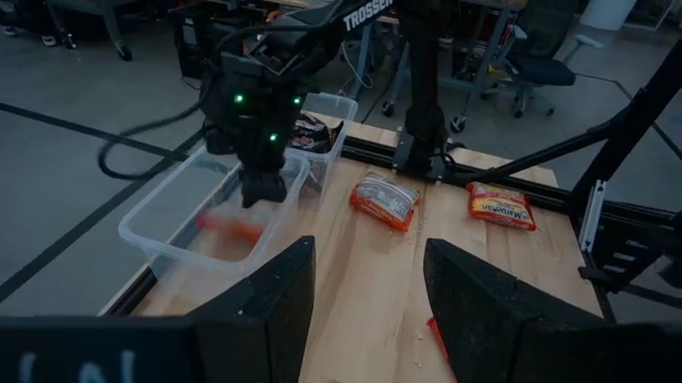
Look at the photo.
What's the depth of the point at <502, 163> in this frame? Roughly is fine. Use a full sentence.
The distance between the lens and the point at <502, 163> is 920 mm.

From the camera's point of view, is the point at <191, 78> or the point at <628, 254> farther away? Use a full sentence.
Of the pair the point at <628, 254> and the point at <191, 78>, the one farther out is the point at <191, 78>.

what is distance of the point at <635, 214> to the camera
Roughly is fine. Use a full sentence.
The depth of the point at <635, 214> is 795 mm.

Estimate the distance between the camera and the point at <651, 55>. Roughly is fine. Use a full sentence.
The camera sees the point at <651, 55> at a depth of 5088 mm.

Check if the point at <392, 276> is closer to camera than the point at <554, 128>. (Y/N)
Y

